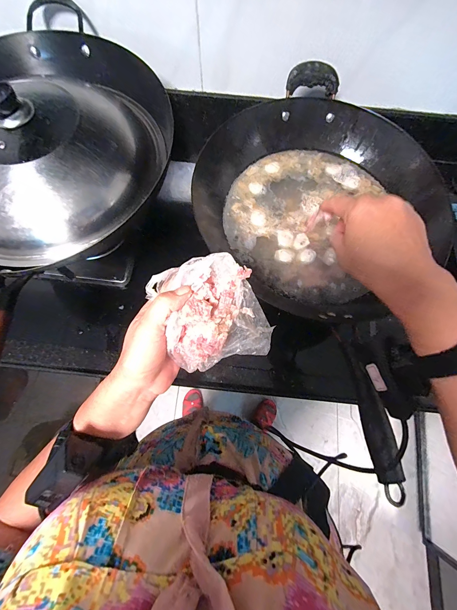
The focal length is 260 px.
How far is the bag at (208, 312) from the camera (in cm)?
24.4
